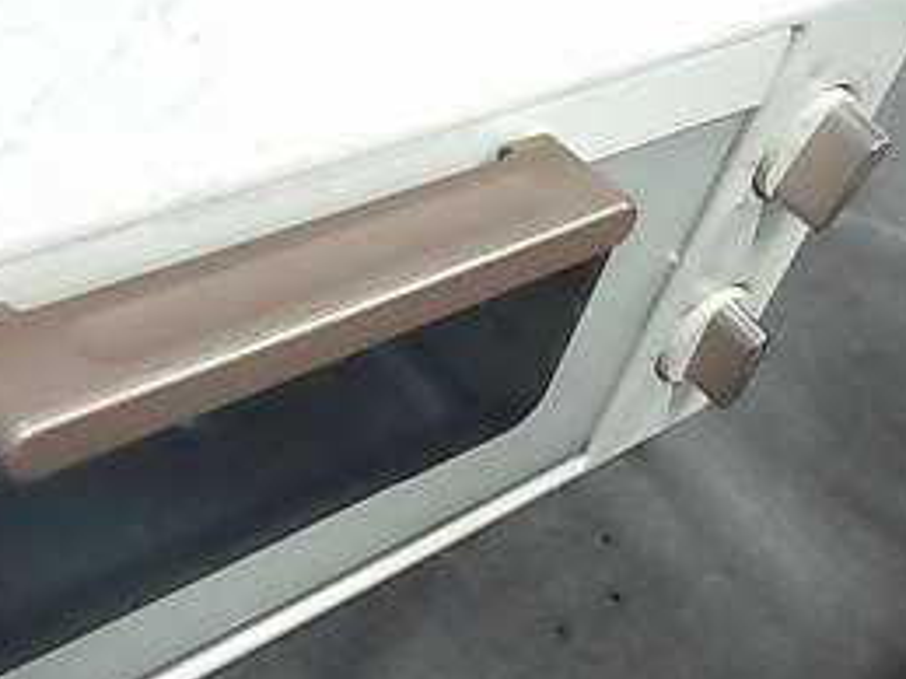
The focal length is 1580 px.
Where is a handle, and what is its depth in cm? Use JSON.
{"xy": [54, 386], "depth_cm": 23.6}
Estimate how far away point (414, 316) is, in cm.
28.1
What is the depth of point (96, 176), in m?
0.25
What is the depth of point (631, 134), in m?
0.35
